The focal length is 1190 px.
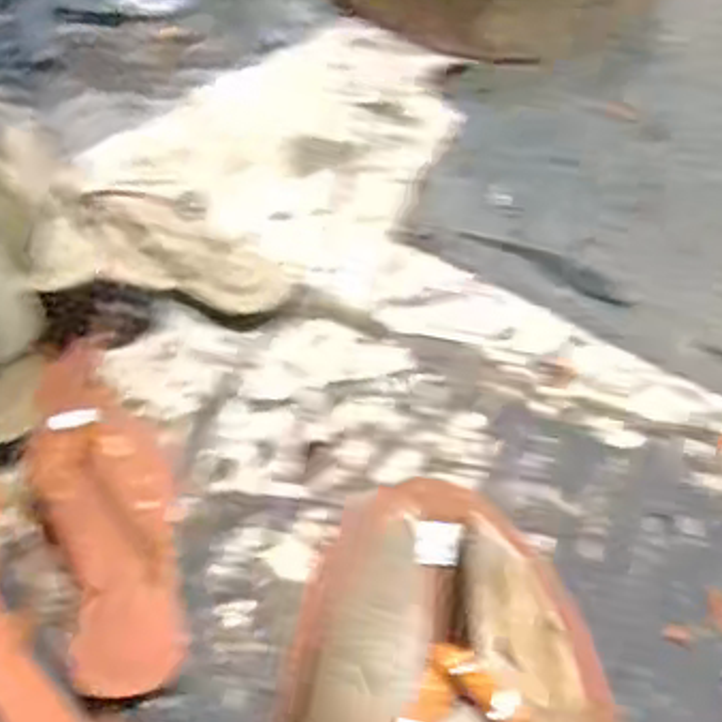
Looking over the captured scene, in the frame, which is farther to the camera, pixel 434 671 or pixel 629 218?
pixel 629 218

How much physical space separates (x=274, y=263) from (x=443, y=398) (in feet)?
0.64

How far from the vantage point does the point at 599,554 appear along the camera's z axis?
2.583 feet

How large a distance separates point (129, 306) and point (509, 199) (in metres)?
0.34

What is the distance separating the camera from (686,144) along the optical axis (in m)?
1.11

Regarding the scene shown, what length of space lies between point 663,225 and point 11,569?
24.23 inches

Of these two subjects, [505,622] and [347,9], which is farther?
[347,9]

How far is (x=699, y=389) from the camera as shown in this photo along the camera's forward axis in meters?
0.89

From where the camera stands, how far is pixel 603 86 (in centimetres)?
115.7

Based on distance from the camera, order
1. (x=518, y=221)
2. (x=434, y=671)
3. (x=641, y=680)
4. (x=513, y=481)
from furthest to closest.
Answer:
(x=518, y=221) > (x=513, y=481) > (x=641, y=680) > (x=434, y=671)

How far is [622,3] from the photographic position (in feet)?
3.96

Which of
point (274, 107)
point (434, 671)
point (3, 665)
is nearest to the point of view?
point (434, 671)

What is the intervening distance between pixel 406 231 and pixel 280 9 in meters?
0.41

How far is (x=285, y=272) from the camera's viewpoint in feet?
3.20

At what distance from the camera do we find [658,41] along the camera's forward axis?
1.20 meters

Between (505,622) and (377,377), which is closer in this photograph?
(505,622)

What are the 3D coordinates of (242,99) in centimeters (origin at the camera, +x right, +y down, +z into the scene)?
(-11.3, -25.1, 114.3)

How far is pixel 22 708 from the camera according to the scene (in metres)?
0.64

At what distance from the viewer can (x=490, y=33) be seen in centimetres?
123.3

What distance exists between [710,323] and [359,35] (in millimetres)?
523

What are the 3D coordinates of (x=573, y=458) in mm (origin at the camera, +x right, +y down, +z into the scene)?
(152, 69, 842)

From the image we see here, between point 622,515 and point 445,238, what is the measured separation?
298mm

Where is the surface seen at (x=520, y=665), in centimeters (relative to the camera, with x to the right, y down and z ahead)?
(4.2, 8.1, 31.2)
